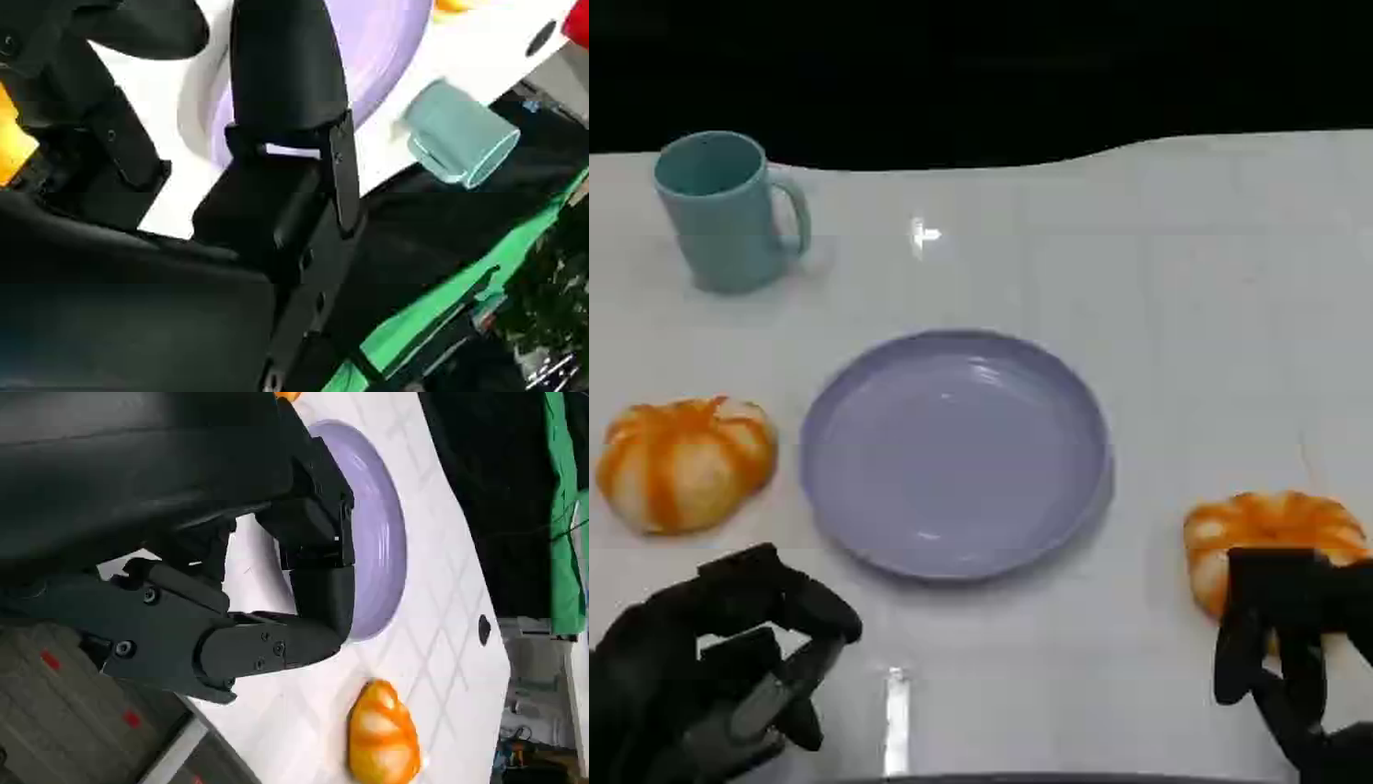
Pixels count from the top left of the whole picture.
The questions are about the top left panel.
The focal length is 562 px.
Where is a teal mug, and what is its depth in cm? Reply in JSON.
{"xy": [459, 136], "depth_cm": 54.7}
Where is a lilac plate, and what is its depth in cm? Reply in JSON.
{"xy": [365, 25], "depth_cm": 39.5}
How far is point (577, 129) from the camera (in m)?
1.165
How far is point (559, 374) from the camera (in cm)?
397.6
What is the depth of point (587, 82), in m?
1.949
